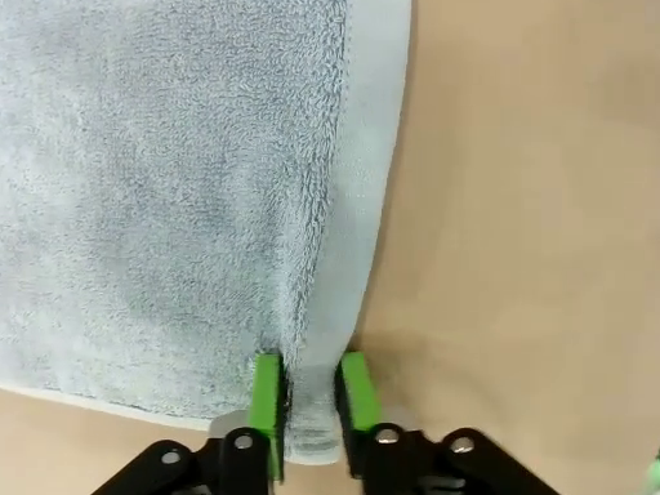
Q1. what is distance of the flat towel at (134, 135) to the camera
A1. Around 13.5 cm

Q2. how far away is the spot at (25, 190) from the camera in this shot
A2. Around 14.0 cm

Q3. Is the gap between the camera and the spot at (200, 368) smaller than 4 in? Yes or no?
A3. No

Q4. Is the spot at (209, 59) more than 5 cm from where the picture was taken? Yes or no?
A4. Yes

